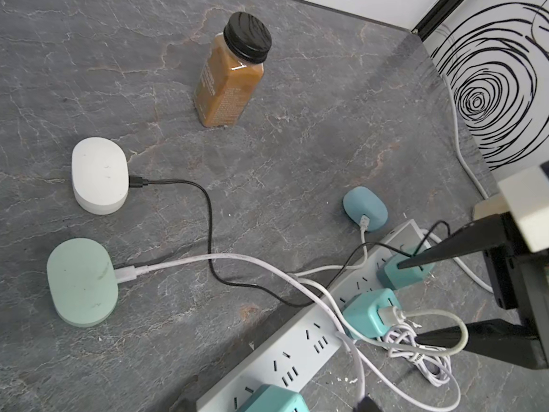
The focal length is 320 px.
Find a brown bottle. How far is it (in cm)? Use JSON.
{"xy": [234, 68], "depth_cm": 29.2}
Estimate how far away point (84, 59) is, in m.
0.32
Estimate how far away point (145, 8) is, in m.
0.38
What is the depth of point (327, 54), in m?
0.53
